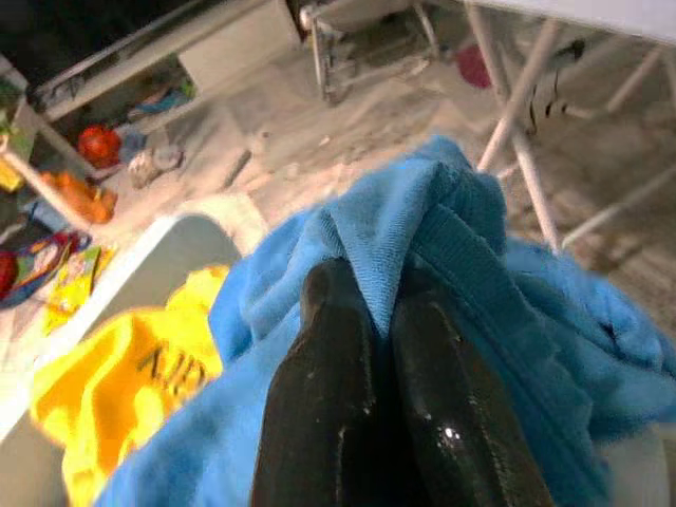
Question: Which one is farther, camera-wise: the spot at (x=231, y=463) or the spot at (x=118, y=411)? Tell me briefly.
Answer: Looks like the spot at (x=118, y=411).

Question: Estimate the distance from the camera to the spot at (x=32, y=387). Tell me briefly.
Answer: 28.1 cm or so.

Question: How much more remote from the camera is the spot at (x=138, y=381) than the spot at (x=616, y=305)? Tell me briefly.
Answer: Approximately 4.2 cm.

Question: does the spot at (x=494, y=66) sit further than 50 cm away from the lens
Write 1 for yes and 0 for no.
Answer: 1

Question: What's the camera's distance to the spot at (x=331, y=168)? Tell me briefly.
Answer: 140.9 cm.

